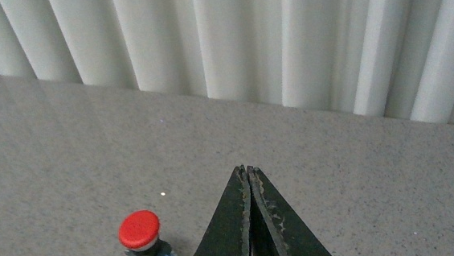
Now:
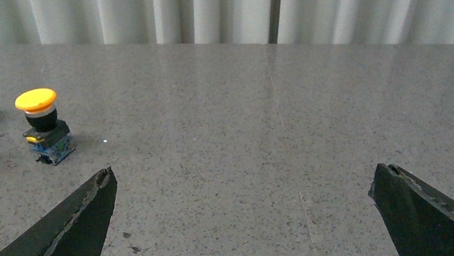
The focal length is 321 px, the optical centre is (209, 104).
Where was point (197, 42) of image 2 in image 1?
[417, 115]
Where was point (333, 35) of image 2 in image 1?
out of view
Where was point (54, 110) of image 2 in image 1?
out of view
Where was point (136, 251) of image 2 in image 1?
out of view
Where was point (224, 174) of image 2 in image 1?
out of view
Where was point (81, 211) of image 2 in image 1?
on the gripper
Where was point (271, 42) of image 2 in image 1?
out of view
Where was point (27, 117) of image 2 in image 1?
out of view
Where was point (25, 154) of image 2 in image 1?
out of view
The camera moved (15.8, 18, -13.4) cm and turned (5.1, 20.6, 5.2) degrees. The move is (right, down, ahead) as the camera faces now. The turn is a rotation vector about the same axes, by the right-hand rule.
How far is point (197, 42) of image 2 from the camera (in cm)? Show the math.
In image 1: (417, 115)
Lens distortion: small
Without the rotation = (417, 115) rotated by (-5.1, -20.6, -5.2) degrees = (281, 129)
Disparity in y = 129 − 42 = 87 px
Pixels from centre = 129 − 104 = 25 px
Depth = (focal length × move down − pixels from centre × move ahead) / disparity = (321 × 18 − 25 × (-13.4)) / 87 = (5778 − (-335)) / 87 = 6113 / 87 = 70.3 cm
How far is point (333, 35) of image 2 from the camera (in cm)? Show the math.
In image 1: out of view, so can't triangulate
Depth by eye ≈ 68.8 cm
